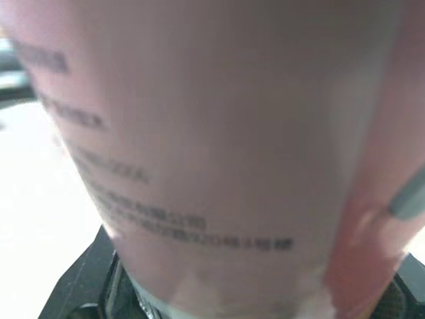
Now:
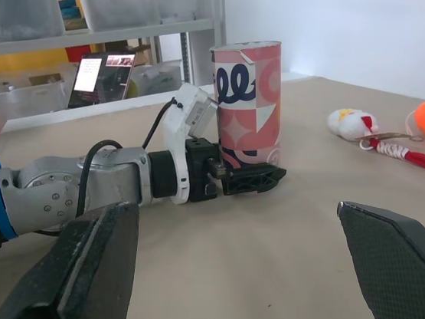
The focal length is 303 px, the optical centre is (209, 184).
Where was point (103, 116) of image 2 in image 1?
out of view
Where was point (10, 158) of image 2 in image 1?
out of view
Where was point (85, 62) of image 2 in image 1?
out of view
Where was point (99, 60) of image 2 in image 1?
out of view
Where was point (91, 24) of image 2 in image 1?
out of view
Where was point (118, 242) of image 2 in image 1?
on the gripper
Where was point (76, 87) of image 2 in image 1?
out of view
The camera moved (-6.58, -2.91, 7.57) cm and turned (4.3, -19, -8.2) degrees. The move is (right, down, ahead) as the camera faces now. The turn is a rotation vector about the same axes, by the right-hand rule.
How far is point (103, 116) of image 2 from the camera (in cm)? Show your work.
In image 1: out of view, so can't triangulate
Depth by eye ≈ 63.8 cm
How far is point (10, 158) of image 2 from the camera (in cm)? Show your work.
In image 1: out of view, so can't triangulate
Depth by eye ≈ 47.6 cm
